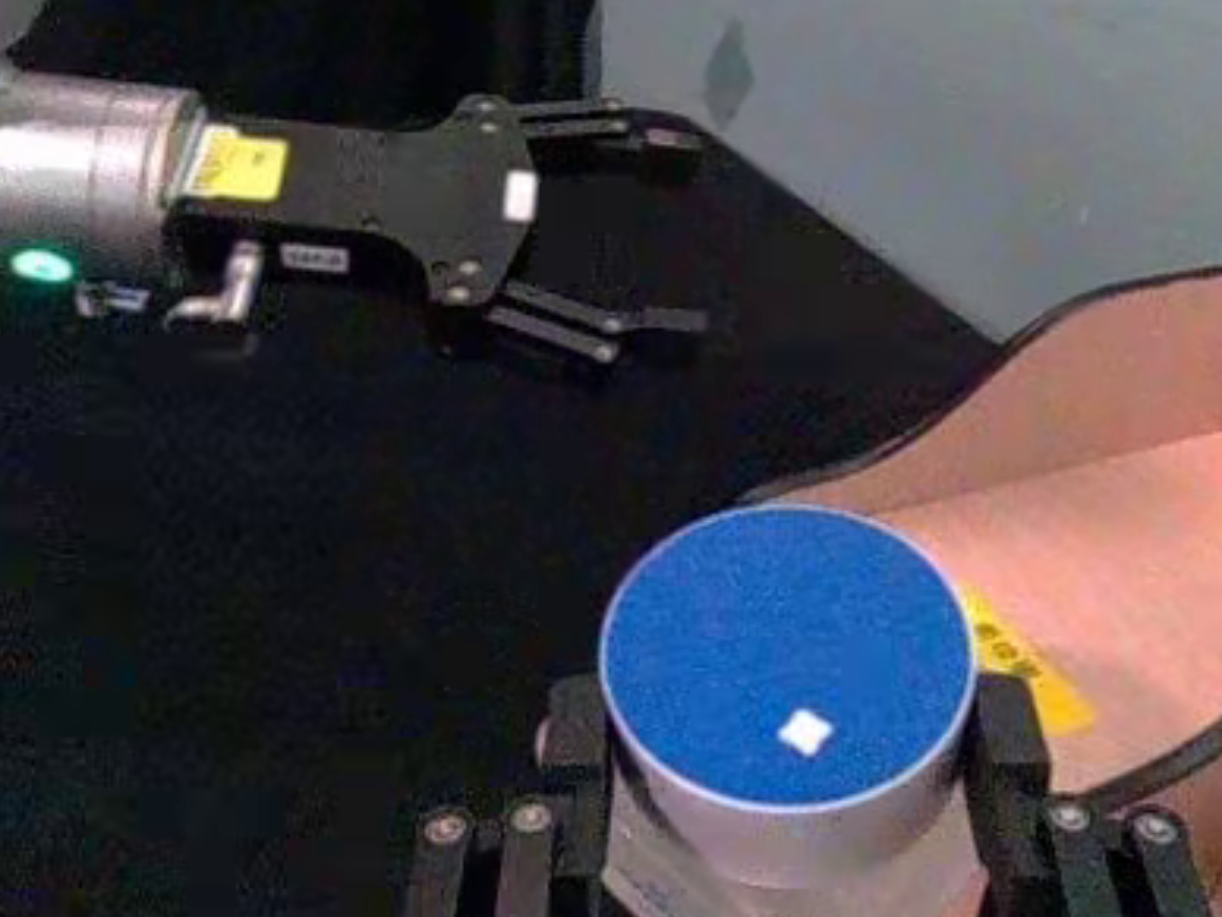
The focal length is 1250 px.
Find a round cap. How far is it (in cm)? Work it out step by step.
Position in the image: (785, 647)
Edge pixels: (599, 658), (971, 658)
Apparent span = 971 − 599 = 372 px
Real span ≈ 4.5 cm
Distance = focal length × real span / apparent span = 1250 × 4.5 / 372 = 15.1 cm
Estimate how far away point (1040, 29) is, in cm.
57.5
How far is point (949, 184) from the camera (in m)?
0.655
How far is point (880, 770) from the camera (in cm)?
14.3
